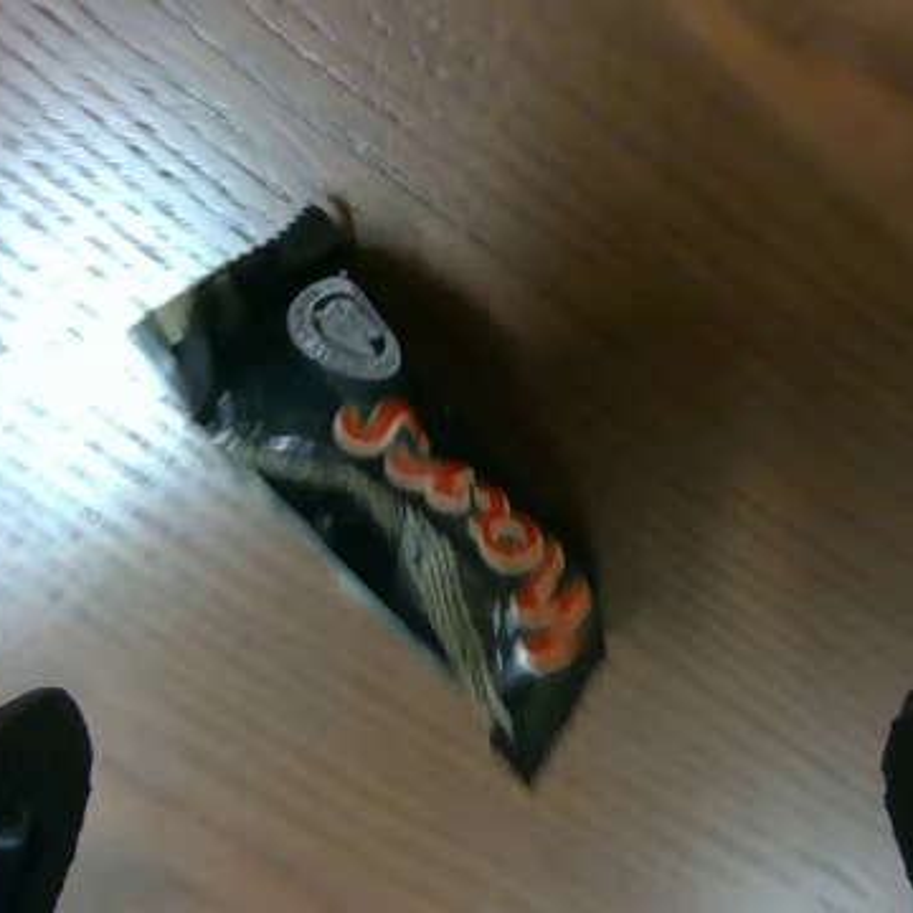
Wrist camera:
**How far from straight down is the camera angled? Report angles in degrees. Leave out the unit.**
25

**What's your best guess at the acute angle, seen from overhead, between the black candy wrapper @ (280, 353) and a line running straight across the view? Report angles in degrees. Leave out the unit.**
50

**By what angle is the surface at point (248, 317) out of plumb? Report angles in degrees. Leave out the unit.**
37

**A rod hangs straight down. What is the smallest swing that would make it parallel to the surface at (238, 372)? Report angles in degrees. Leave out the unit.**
58

